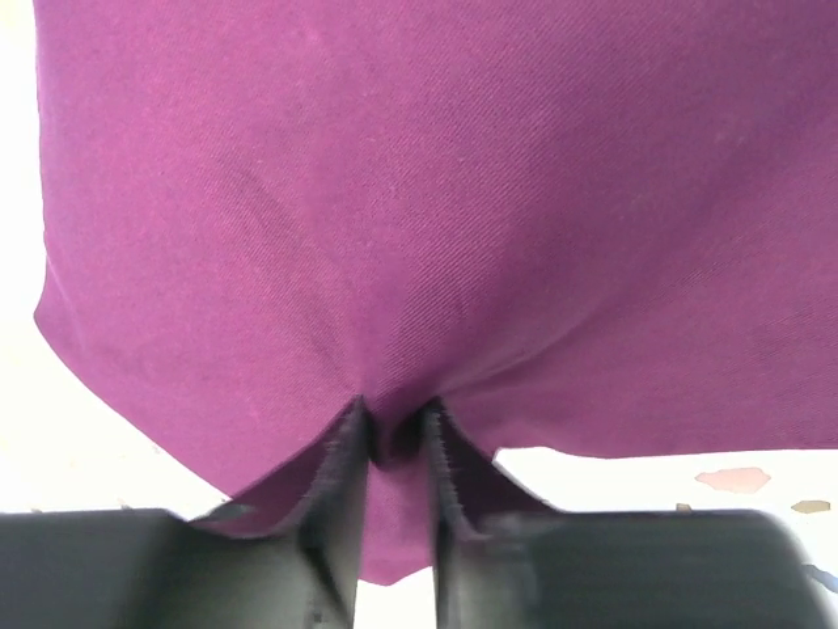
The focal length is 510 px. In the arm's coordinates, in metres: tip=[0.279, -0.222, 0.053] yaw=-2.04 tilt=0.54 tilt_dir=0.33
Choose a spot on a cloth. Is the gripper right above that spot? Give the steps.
Cloth: pixel (547, 215)
Going straight down, the gripper lands at: (399, 403)
Offset right in the image ≈ 0.036 m
Offset up in the image ≈ 0.059 m
Image right, in the arm's axes = (cos(yaw), sin(yaw)) = (cos(-2.04), sin(-2.04)) = (-0.452, -0.892)
Image up, in the arm's axes = (-sin(yaw), cos(yaw)) = (0.892, -0.452)
Move = offset right × image right + offset up × image up = 0.036 × (-0.452, -0.892) + 0.059 × (0.892, -0.452) = (0.036, -0.059) m
Target = tip + move = (0.279, -0.222) + (0.036, -0.059) = (0.315, -0.281) m
Length of the move = √(0.036² + (-0.059)²) = 0.069 m
Lined up (within 0.02 m)? 0.069 ≥ 0.02, so no
